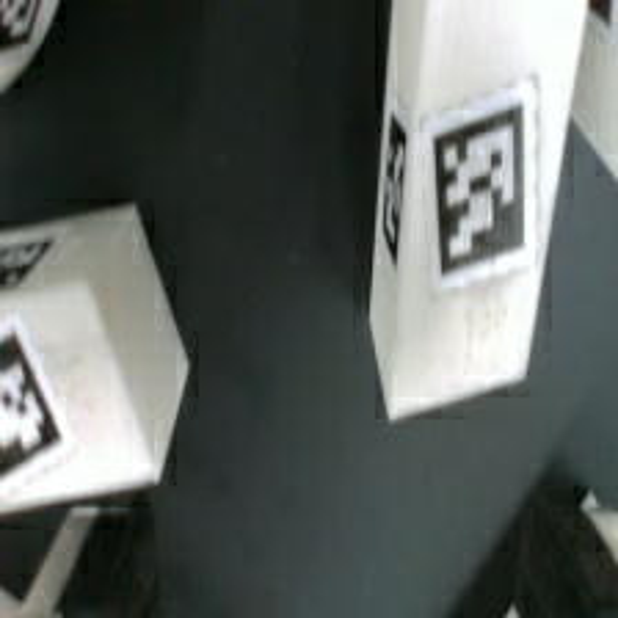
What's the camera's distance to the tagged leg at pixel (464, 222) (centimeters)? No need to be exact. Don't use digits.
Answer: ten centimetres
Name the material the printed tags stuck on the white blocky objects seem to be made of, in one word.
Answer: Paper
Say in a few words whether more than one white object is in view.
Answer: Yes, there are several.
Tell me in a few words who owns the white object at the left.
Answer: Can't tell from the photo.
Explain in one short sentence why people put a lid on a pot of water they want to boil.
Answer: A lid traps heat, so the water boils sooner.
